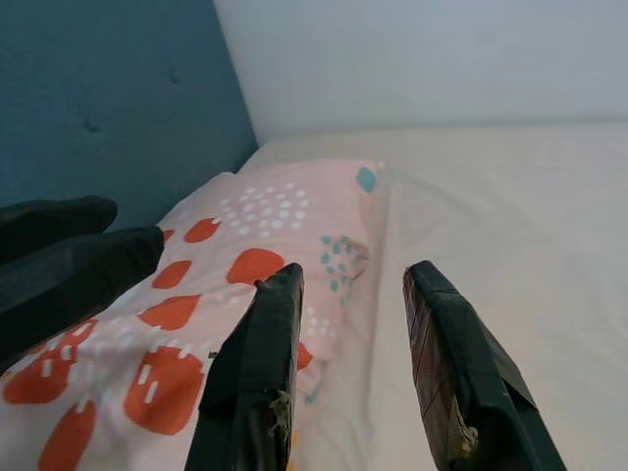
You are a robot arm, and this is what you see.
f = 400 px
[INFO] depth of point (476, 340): 2.8 in
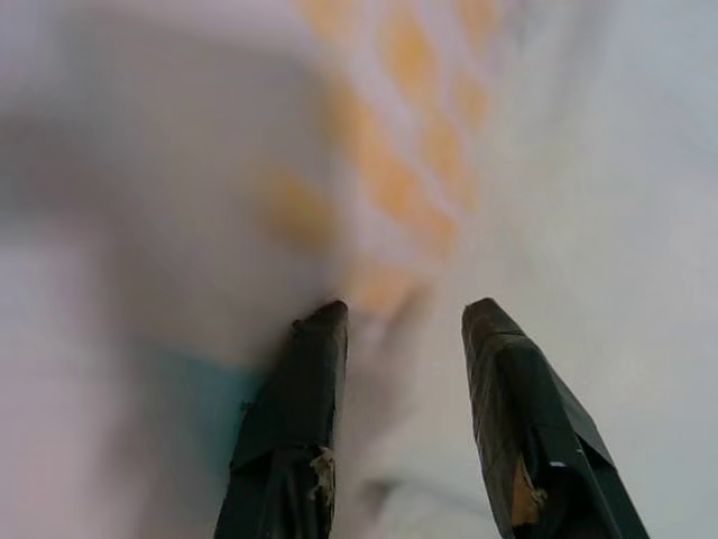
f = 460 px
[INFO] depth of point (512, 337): 3.4 in
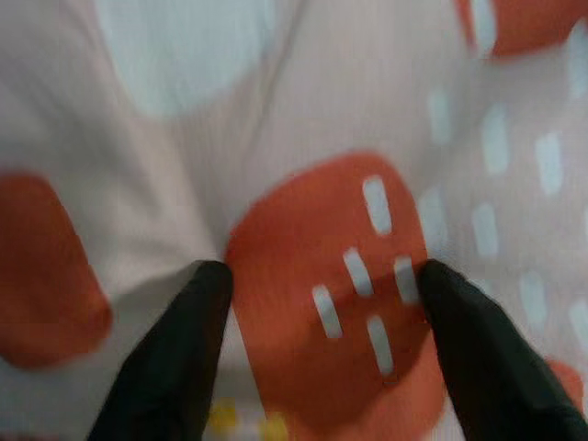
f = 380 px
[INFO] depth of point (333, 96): 3.5 in
